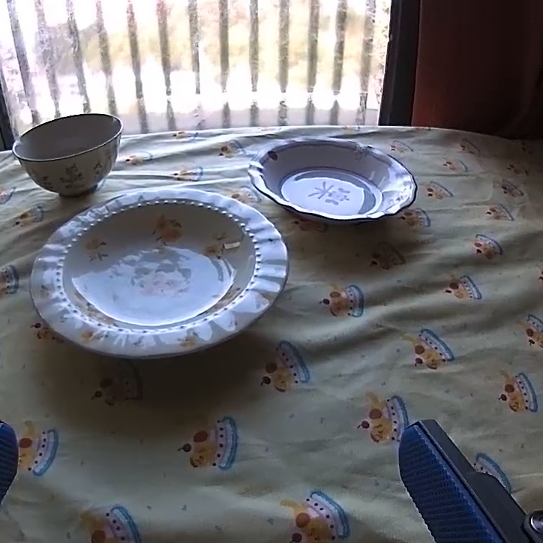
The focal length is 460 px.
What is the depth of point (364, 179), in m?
0.488
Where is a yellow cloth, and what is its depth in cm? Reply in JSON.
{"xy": [225, 500], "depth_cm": 24.8}
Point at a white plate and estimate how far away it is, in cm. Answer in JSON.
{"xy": [154, 270], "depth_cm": 39.0}
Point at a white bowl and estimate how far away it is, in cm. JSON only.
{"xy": [75, 158], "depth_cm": 42.9}
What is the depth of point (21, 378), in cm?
31.8
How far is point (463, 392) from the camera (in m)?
0.289
